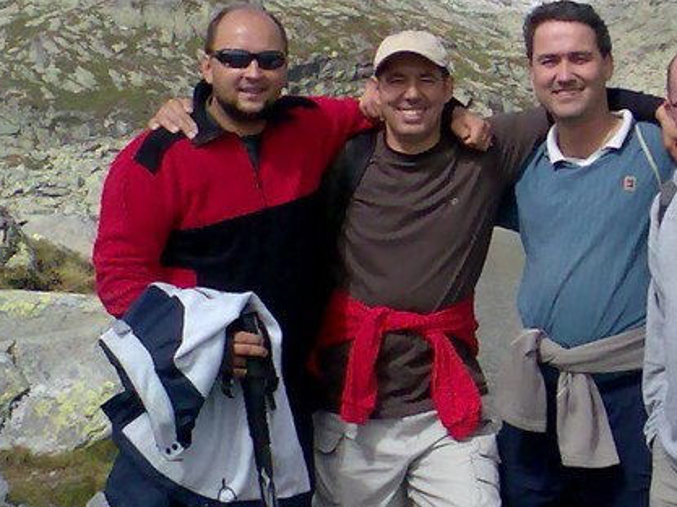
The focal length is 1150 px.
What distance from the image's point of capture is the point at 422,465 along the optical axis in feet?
20.9

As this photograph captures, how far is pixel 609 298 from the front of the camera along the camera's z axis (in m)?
6.10

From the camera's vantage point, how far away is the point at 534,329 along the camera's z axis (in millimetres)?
6334

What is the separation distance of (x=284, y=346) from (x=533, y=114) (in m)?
1.90

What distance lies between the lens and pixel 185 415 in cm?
570

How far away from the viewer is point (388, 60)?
6.03 m

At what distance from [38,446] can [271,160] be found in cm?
866

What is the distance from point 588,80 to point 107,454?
952 cm

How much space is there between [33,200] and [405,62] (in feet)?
254

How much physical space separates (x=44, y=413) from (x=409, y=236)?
893 centimetres

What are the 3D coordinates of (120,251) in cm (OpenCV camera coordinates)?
(-106, -2, 604)

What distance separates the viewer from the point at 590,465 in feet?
19.9

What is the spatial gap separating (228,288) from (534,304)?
164 centimetres

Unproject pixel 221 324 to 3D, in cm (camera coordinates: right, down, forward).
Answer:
(-54, 33, 568)

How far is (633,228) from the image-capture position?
6092 mm

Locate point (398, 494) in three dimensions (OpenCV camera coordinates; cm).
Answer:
(34, 130, 641)

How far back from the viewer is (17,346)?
1492 centimetres

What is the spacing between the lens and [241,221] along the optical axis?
6.13 metres
